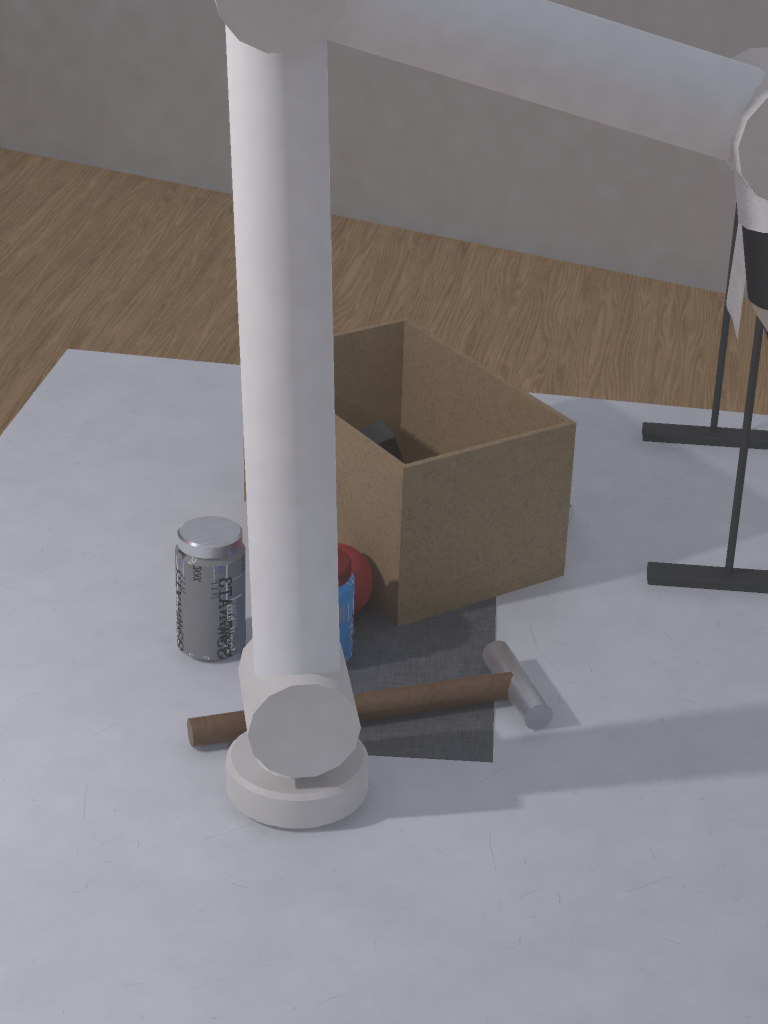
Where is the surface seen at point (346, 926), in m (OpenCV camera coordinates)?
(-0.029, 0.317, 1.539)

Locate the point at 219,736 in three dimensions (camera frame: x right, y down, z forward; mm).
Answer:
(-141, 193, 1733)

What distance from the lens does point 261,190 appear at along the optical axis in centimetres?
141.0

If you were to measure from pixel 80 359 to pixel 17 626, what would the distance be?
0.627 m

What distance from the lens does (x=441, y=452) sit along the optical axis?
84.90 inches

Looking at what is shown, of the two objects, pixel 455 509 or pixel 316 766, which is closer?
pixel 316 766

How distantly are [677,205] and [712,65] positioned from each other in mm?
3121

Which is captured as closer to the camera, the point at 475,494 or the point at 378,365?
the point at 475,494

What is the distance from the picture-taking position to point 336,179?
4.872 m

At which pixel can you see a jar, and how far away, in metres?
(210, 588), 1.822 metres

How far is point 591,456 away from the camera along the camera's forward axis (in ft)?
7.441

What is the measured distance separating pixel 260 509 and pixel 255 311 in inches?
6.45

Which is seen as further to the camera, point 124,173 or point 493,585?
point 124,173

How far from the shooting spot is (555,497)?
1972 millimetres

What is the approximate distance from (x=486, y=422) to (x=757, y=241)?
1.992 feet

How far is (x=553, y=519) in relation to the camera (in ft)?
6.506

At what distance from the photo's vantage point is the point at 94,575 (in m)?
2.000

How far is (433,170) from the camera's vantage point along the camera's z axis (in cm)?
474.1
